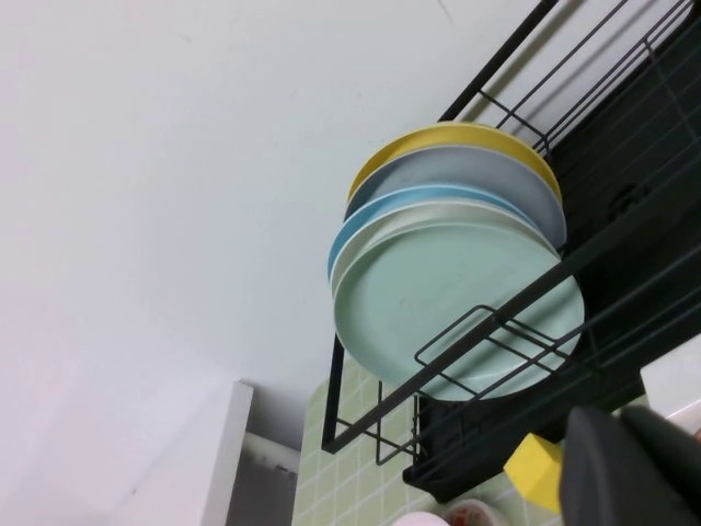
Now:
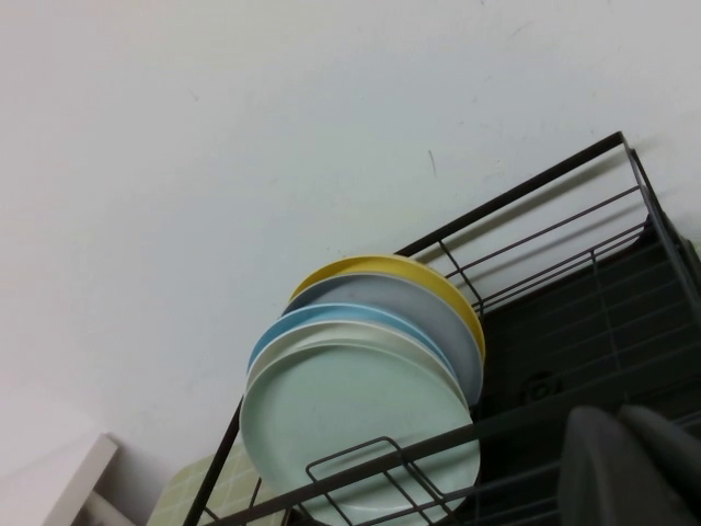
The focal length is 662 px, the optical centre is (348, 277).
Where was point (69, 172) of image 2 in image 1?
[108, 157]
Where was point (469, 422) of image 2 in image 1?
[559, 263]
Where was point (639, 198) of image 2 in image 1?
out of view
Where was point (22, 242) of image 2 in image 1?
[96, 236]
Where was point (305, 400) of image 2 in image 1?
[392, 295]
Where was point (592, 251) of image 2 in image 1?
[645, 40]
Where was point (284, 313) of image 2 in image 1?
[345, 219]
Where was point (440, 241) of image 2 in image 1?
[481, 91]
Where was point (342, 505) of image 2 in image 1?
[461, 380]
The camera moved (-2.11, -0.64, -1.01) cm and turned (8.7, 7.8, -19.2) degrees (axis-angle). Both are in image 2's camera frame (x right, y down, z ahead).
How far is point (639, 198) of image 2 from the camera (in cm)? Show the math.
In image 1: out of view, so can't triangulate
Depth by eye ~ 62.4 cm
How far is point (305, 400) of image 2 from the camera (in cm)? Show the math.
In image 1: (392, 295)
Lens distortion: small
Corrected for the turn = (392, 295) rotated by (-8.7, -7.8, 19.2) degrees = (278, 394)
Disparity in x = 278 - 305 = -27 px
Pixels from centre = 278 - 348 = -70 px
Depth = (focal length * move right - pixels from centre * move ahead) / disparity = (662 * (-2.11) - (-70) * (-1.01)) / (-27) = (-1396.82 - 70.7) / (-27) = -1467.52 / (-27) = 54.4 cm
